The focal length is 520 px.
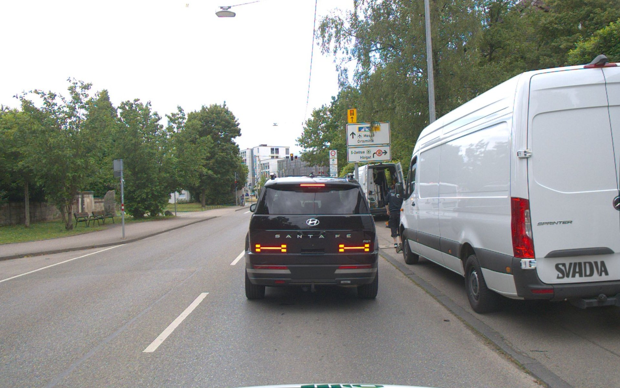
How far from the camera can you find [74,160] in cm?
2233

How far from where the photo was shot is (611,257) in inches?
199

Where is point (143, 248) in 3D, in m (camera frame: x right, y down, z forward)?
(-5.55, 1.76, 16.84)

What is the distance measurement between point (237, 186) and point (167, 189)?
34377 millimetres

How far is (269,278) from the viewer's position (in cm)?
670

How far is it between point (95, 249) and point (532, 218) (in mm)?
15516

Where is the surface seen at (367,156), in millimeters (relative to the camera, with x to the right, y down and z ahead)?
(2420, -1490, 24069)

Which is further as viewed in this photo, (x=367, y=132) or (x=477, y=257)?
(x=367, y=132)

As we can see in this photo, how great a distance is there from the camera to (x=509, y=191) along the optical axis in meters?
5.42

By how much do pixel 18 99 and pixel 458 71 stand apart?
17.8 meters

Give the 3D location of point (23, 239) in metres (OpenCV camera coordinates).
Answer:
(-11.03, 1.75, 19.74)

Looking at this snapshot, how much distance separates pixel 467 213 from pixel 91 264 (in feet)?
31.5

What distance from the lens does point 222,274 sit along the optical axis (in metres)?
9.82

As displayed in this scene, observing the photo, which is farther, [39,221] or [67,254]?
[39,221]

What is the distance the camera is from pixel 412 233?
33.3 feet

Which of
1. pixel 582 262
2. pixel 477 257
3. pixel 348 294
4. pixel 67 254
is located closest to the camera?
pixel 582 262

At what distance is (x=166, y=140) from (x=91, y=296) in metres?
26.5

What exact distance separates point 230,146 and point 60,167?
37.8 metres

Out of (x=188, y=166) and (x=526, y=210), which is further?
(x=188, y=166)

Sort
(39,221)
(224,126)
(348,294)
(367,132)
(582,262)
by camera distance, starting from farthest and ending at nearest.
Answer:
(224,126), (39,221), (367,132), (348,294), (582,262)

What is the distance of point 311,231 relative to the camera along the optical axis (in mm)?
6687

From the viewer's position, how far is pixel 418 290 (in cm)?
817

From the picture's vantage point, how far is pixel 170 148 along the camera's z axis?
3328cm
